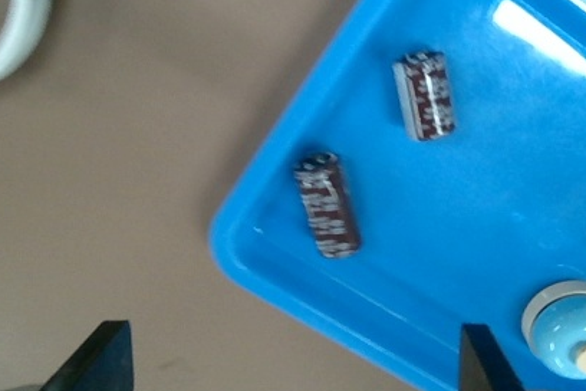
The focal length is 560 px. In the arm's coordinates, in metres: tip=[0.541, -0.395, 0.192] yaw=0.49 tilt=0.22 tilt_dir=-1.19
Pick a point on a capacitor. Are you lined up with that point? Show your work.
Capacitor: at (318, 173)
Going straight down, the gripper lands at: (320, 151)
Error right in the picture ≈ -0.001 m
Error up in the picture ≈ -0.008 m
Picture right, in the arm's axes = (cos(yaw), sin(yaw)) = (cos(0.49), sin(0.49)) = (0.882, 0.471)
Picture up, in the arm's axes = (-sin(yaw), cos(yaw)) = (-0.471, 0.882)
Move = error right · picture right + error up · picture up = -0.001 · (0.882, 0.471) + (-0.008) · (-0.471, 0.882) = (0.003, -0.008) m
Target = tip + move = (0.541, -0.395) + (0.003, -0.008) = (0.544, -0.403) m
Length of the move = √(0.003² + (-0.008)²) = 0.009 m
Lined up (within 0.02 m)? 0.009 < 0.02, so yes
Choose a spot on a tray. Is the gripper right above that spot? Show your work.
Tray: at (582, 111)
Going straight down, the gripper lands at: (320, 151)
Error right in the picture ≈ 0.161 m
Error up in the picture ≈ 0.021 m
Picture right, in the arm's axes = (cos(yaw), sin(yaw)) = (cos(0.49), sin(0.49)) = (0.882, 0.471)
Picture up, in the arm's axes = (-sin(yaw), cos(yaw)) = (-0.471, 0.882)
Move = error right · picture right + error up · picture up = 0.161 · (0.882, 0.471) + 0.021 · (-0.471, 0.882) = (0.132, 0.094) m
Target = tip + move = (0.541, -0.395) + (0.132, 0.094) = (0.673, -0.301) m
Length of the move = √(0.132² + 0.094²) = 0.162 m
Lined up (within 0.02 m)? 0.162 ≥ 0.02, so no
